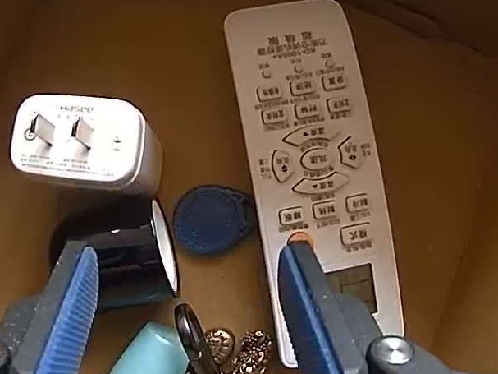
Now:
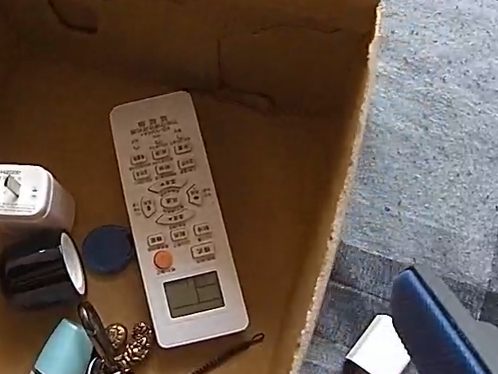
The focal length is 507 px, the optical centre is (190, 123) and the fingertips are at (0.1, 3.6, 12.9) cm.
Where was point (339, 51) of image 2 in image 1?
out of view
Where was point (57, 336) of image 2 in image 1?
[136, 351]
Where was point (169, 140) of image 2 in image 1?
[314, 69]
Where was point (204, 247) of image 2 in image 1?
[359, 230]
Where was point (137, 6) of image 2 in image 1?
out of view
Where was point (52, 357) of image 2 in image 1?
out of view
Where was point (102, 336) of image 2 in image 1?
[203, 349]
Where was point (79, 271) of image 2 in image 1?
[169, 255]
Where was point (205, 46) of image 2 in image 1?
out of view
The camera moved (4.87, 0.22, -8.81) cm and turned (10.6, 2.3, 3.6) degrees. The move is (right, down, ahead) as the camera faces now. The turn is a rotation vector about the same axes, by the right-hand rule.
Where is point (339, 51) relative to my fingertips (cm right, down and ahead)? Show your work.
Same point in image 1: out of view, so can't triangulate
Depth by eye ≈ 22.8 cm
Right of the camera ≈ 7.0 cm
Down from the camera ≈ -3.4 cm
From the fingertips = (right, down, depth) - fingertips = (7.0, -3.4, 22.8) - (0.1, 3.6, 12.9) = (6.9, -7.0, 9.9) cm
Would the fingertips close on that exact spot? no
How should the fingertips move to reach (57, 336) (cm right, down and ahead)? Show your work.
Same point in image 1: (136, 351)
Lens distortion: large, but it mostly cancels out here
Corrected for the turn = (136, 351) rotated by (-10.6, -2.3, -3.6) degrees = (127, 481)
Parallax in y = 481 - 336 = 145 px
Pixels from centre = 481 - 123 = 358 px
Depth = (focal length × move down - pixels from centre × move ahead) / parallax = (507 × 0.22 - 358 × (-8.81)) / 145 = (111.54 - (-3153.98)) / 145 = 3265.52 / 145 = 22.5 cm
Right of the camera ≈ -6.5 cm
Down from the camera ≈ 10.3 cm
From the fingertips = (right, down, depth) - fingertips = (-6.5, 10.3, 22.5) - (0.1, 3.6, 12.9) = (-6.6, 6.7, 9.6) cm
Would the fingertips close on that exact spot? no
